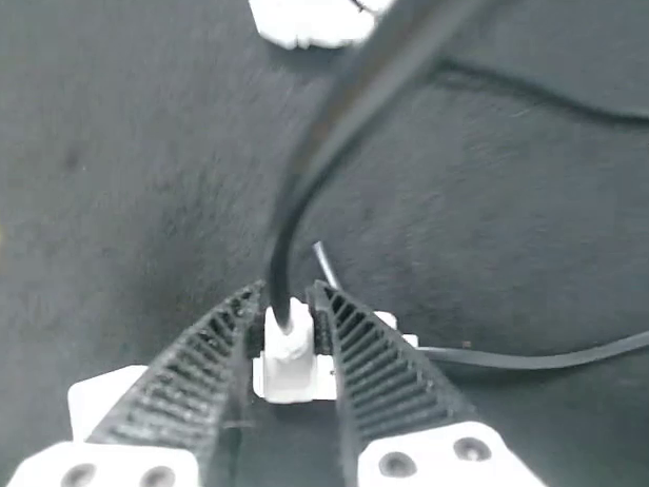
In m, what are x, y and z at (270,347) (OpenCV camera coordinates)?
(-0.013, 0.026, 0.119)

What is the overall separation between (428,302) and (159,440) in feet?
0.409

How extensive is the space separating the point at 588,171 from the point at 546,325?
0.062m

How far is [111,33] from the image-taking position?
9.23 inches

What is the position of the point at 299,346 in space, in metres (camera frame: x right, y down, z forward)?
(-0.006, 0.026, 0.119)

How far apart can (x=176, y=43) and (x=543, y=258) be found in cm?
18.9

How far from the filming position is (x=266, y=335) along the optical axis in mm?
120

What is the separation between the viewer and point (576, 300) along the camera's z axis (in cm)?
17.7

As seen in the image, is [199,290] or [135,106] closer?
[199,290]

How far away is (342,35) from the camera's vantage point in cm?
19.8

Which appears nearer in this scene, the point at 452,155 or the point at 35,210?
the point at 452,155

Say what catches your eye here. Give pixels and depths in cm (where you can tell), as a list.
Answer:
- white block (293, 382): 12.5 cm
- white plug (287, 342): 11.9 cm
- black cord (312, 168)
- black cloth (118, 147): 21.9 cm

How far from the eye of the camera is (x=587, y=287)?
0.582 feet

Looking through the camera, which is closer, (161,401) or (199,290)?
(161,401)

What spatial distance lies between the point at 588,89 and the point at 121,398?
0.658 ft

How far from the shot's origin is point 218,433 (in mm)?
82

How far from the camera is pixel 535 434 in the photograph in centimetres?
16.9

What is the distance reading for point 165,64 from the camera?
0.226 metres
